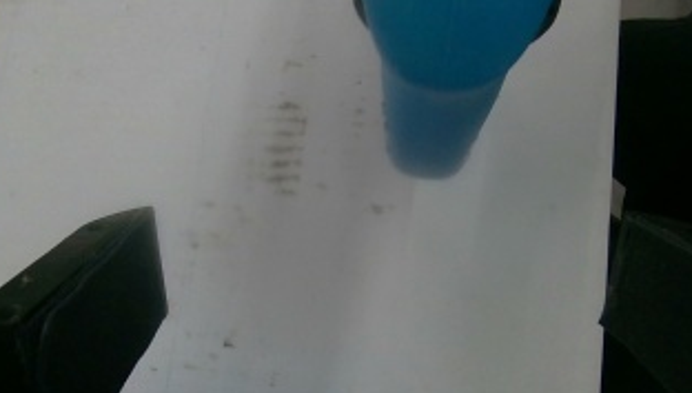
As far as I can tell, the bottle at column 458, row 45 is 12.3 centimeters from the camera.
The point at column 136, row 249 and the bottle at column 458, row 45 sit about 9.0 centimeters from each other.
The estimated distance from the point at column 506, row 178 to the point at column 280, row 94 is 17.9 centimeters.
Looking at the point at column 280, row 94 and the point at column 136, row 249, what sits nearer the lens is the point at column 136, row 249.
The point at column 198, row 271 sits 35.0 centimeters from the camera.
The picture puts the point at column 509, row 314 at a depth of 33.3 centimeters.
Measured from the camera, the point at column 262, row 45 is 37.7 centimeters away.
